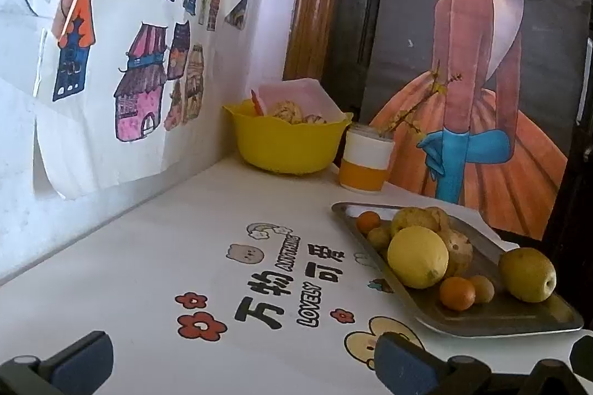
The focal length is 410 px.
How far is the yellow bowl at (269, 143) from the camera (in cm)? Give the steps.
True size ≈ 16.8 cm
Edge pixels: (235, 132), (338, 146)
Size in pixels = √((338 − 235)² + (146 − 132)²) = 104 px
Distance = focal length × true size / size in pixels = 410 × 16.8 / 104 = 66.2 cm
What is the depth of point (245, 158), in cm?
67.3
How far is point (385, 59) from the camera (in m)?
0.883
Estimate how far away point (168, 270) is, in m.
0.309
